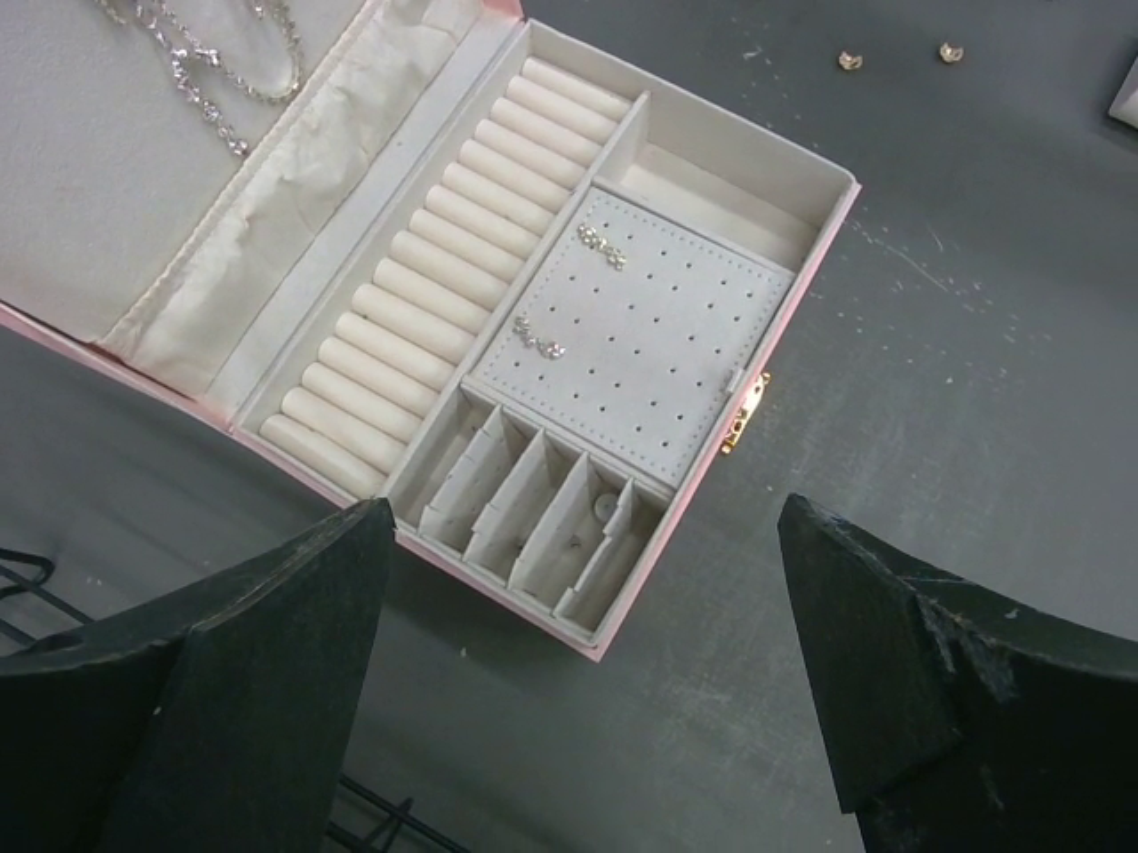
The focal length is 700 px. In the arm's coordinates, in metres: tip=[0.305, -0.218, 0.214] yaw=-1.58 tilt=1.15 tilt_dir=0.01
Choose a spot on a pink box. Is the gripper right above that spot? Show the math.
Pink box: pixel (712, 178)
Spot straight below the gripper: (599, 565)
Gap right in the image: about 0.055 m
Gap up in the image: about 0.189 m
Image right, in the arm's axes = (cos(yaw), sin(yaw)) = (cos(-1.58), sin(-1.58)) = (-0.009, -1.000)
Image up, in the arm's axes = (-sin(yaw), cos(yaw)) = (1.000, -0.009)
Move = gap right * image right + gap up * image up = 0.055 * (-0.009, -1.000) + 0.189 * (1.000, -0.009) = (0.189, -0.057) m
Goal = tip + move = (0.305, -0.218) + (0.189, -0.057) = (0.494, -0.275) m
Distance to move = sqrt(0.189^2 + (-0.057)^2) = 0.197 m
Lined up (within 0.02 m)? 0.197 >= 0.02, so no
